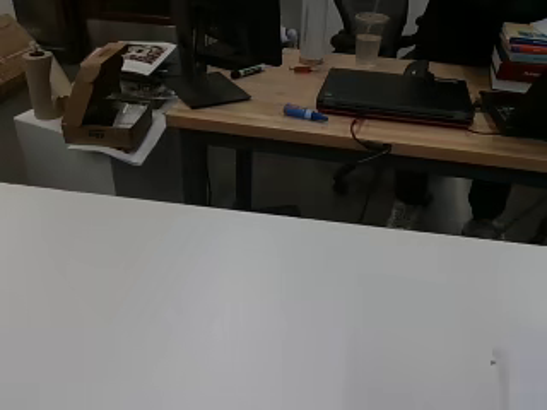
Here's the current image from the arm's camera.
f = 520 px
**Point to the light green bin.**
Not found.

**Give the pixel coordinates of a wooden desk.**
x=359, y=128

